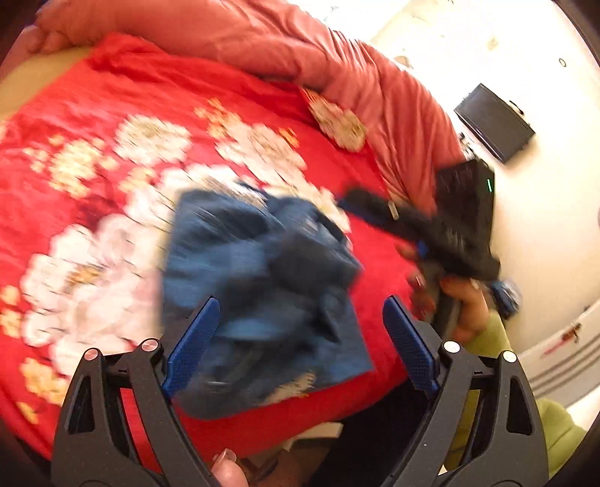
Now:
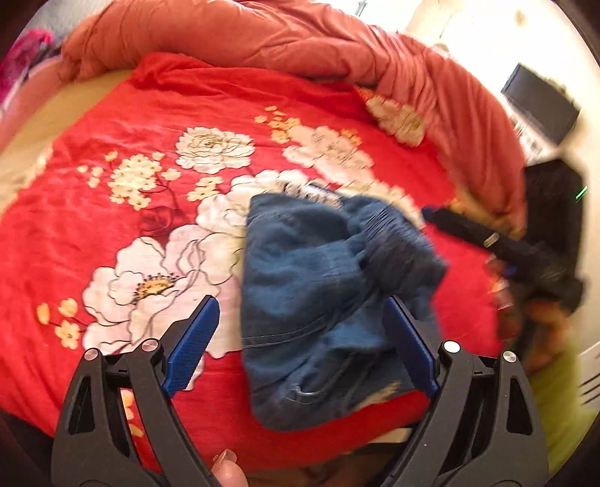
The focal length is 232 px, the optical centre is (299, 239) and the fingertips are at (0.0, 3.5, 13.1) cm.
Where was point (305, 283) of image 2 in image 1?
[217, 279]
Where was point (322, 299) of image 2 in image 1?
[232, 295]
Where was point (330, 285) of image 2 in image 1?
[240, 282]
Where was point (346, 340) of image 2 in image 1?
[254, 334]
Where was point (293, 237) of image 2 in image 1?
[212, 234]
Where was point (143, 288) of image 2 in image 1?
[74, 277]
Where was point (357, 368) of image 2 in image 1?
[265, 360]
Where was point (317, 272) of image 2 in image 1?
[229, 269]
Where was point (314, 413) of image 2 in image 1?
[224, 402]
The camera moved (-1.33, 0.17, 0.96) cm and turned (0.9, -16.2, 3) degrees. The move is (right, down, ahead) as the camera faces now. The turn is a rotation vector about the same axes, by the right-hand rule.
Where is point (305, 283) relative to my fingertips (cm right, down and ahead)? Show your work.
In image 1: (217, 279)
Lens distortion: too large to triangulate
Estimated depth ~ 15.0 cm
Right of the camera = (x - centre x) * depth / focal length = (305 - 299) * 15.0 / 232 = 0.4 cm
Down from the camera = (y - centre y) * depth / focal length = (283 - 239) * 15.0 / 232 = 2.8 cm
From the fingertips = (right, down, depth) - fingertips = (0.4, 2.8, 15.0) - (0.0, 3.5, 13.1) = (0.4, -0.7, 1.9) cm
Between the fingers? no
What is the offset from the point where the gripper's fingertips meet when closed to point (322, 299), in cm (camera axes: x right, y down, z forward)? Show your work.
In image 1: (232, 295)
Lens distortion: too large to triangulate
Estimated depth ~ 14.5 cm
Right of the camera ~ 1.5 cm
Down from the camera ~ 3.9 cm
From the fingertips = (right, down, depth) - fingertips = (1.5, 3.9, 14.5) - (0.0, 3.5, 13.1) = (1.5, 0.4, 1.4) cm
Between the fingers? maybe
